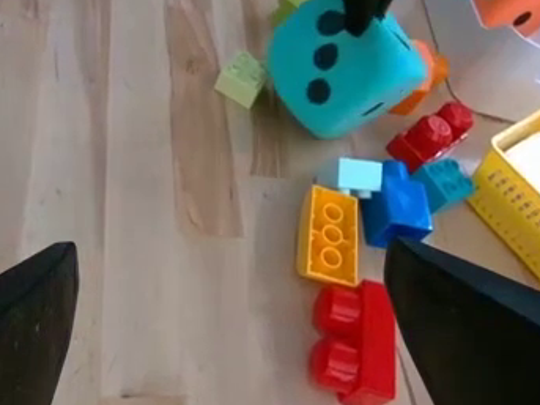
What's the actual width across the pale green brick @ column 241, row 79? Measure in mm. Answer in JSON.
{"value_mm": 31}

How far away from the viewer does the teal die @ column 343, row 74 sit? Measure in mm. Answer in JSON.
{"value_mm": 328}

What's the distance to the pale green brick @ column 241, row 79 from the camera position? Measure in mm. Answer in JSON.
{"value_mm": 381}

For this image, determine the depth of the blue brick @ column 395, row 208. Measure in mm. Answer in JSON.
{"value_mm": 326}

